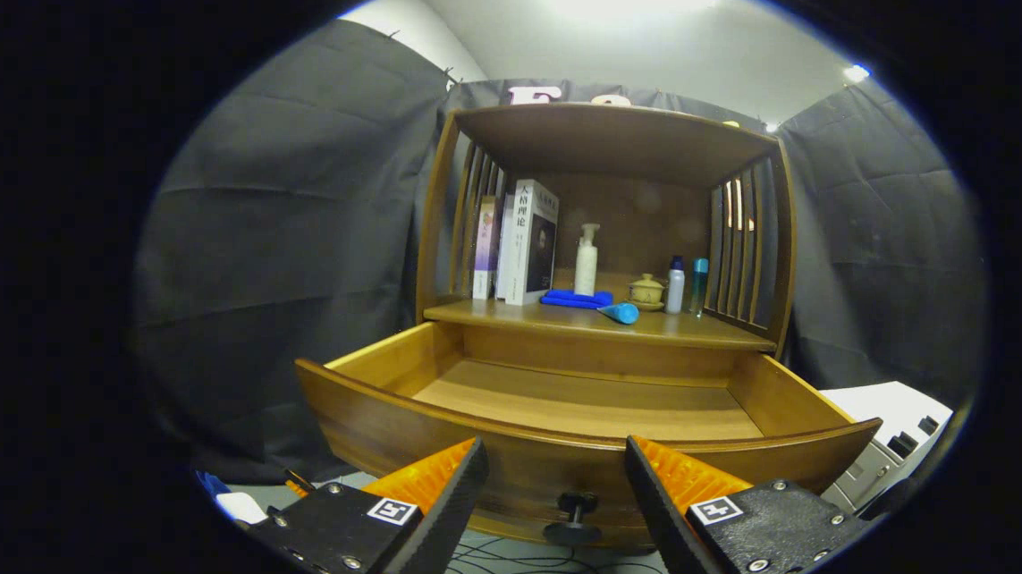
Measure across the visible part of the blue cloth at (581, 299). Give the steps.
Real span ≈ 14.1 cm
Opposite edges: (541, 298), (612, 300)
Apparent span = √((612 − 541)² + (300 − 298)²) = 71 px
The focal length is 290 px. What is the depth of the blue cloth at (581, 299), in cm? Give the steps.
Distance from the camera = focal length × real span / apparent span = 290 × 14.1 / 71 = 57.6 cm
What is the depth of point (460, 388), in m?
0.396
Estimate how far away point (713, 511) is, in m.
0.062
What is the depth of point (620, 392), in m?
0.420
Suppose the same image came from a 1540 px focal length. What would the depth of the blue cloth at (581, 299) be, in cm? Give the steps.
Distance from the camera = focal length × real span / apparent span = 1540 × 14.1 / 71 = 305.8 cm
